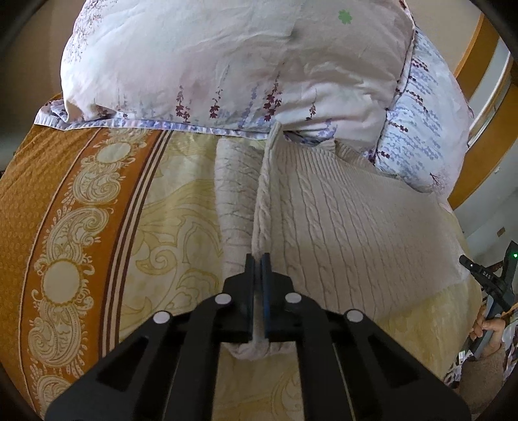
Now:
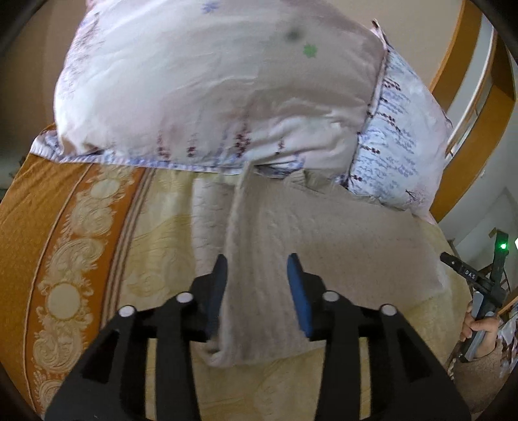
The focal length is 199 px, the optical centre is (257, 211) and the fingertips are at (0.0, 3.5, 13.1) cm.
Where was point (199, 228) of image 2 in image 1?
[225, 193]
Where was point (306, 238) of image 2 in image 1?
[340, 208]
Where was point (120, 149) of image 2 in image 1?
[132, 109]
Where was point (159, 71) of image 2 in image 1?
[181, 23]
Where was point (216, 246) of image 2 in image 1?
[245, 213]
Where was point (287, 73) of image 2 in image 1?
[322, 36]
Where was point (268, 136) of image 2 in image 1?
[299, 99]
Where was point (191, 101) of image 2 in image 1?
[218, 55]
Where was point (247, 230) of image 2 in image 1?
[280, 195]
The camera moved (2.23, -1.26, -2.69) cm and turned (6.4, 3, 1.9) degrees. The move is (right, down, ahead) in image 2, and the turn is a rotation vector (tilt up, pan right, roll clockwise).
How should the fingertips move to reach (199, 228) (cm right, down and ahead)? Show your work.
In image 1: (225, 193)
Lens distortion: too large to triangulate
Depth by eye ≈ 20.4 cm
Right of the camera ≈ -6.2 cm
Down from the camera ≈ 1.8 cm
From the fingertips = (right, down, depth) - fingertips = (-6.2, 1.8, 20.4) - (0.0, 3.5, 13.1) = (-6.2, -1.7, 7.3) cm
Would closing now pinch that exact spot? no
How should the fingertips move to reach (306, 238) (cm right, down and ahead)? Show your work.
In image 1: (340, 208)
Lens distortion: too large to triangulate
Depth by eye ≈ 24.9 cm
Right of the camera = (x - centre x) · depth / focal length = (306 - 257) · 24.9 / 199 = 6.1 cm
Down from the camera = (y - centre y) · depth / focal length = (238 - 211) · 24.9 / 199 = 3.4 cm
From the fingertips = (right, down, depth) - fingertips = (6.1, 3.4, 24.9) - (0.0, 3.5, 13.1) = (6.1, -0.1, 11.8) cm
Would closing now pinch that exact spot? no
